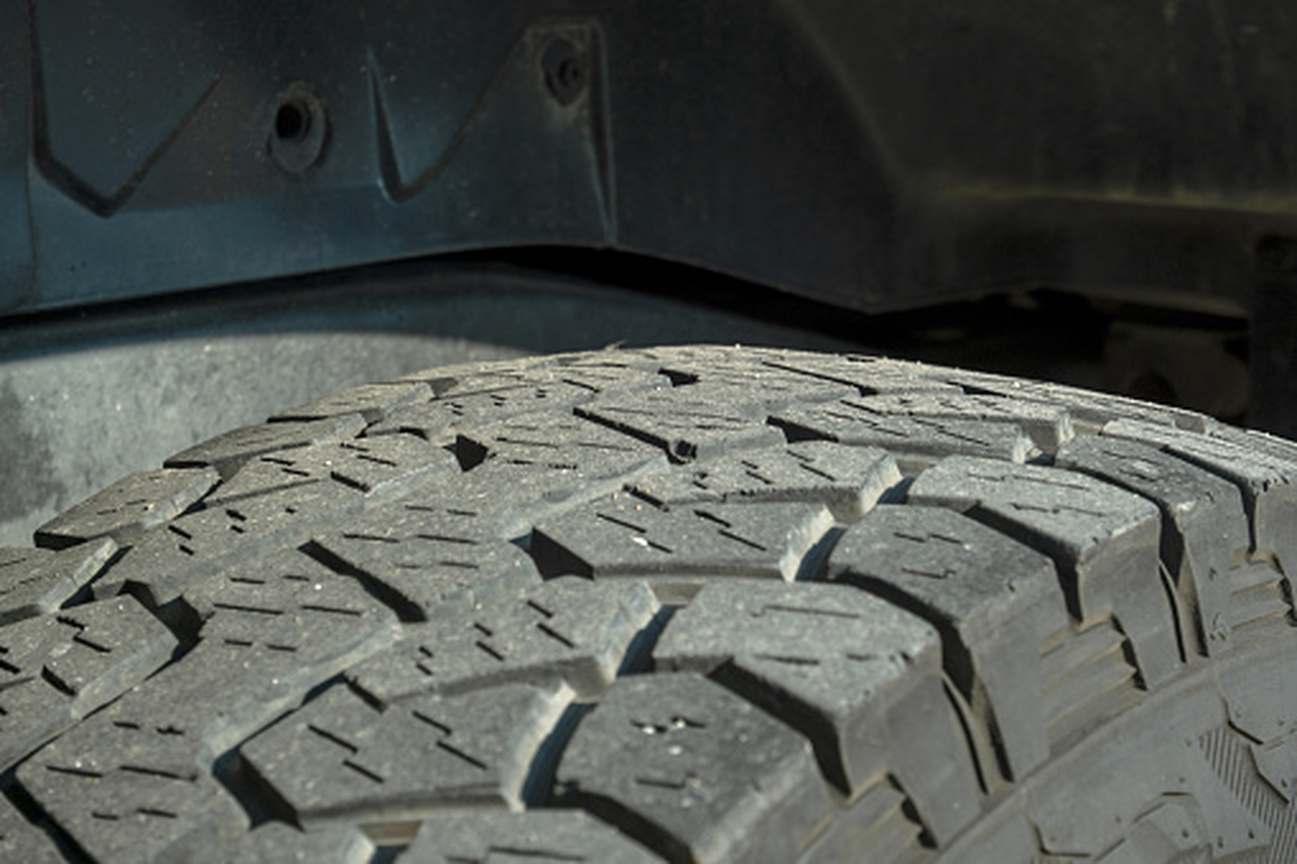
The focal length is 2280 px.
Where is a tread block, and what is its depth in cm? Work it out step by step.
Pixel: (406, 753)
Edge pixels: (256, 770), (551, 730)
Size in pixels = sqrt((551 - 256)^2 + (770 - 730)^2) = 298 px
Physical size ≈ 4.8 cm
Distance = focal length * physical size / size in pixels = 2280 * 4.8 / 298 = 36.7 cm
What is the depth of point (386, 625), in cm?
40.2
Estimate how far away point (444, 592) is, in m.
0.408
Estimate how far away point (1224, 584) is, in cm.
46.2
